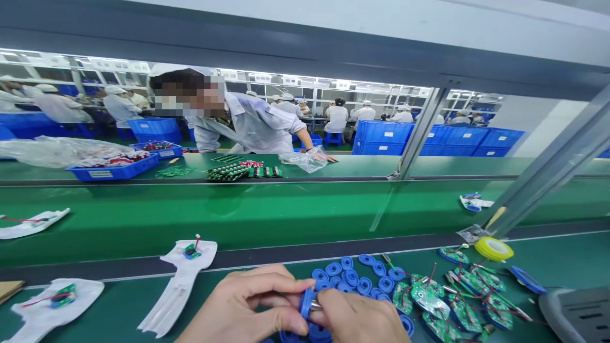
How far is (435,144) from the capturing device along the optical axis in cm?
191.3

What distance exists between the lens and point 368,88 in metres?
3.796

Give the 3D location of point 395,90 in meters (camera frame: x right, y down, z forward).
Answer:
(2.135, -2.506, 3.427)

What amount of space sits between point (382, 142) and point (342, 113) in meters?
1.565

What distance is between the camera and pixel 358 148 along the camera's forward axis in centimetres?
204.4

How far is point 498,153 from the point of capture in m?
2.294

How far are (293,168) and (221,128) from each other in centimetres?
53.6

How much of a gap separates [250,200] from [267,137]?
0.555m

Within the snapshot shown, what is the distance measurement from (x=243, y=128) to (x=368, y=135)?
4.693 feet

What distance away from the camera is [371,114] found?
3.080m

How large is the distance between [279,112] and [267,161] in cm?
34.8

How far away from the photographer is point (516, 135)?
79.51 inches

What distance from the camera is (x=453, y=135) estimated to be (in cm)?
189.2

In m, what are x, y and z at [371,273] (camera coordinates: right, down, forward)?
(0.122, 0.247, 0.294)

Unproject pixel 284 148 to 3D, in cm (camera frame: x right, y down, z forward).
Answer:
(-14.3, -22.6, 119.2)

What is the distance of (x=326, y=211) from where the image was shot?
97.1cm

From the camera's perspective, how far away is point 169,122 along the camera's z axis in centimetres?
329.6
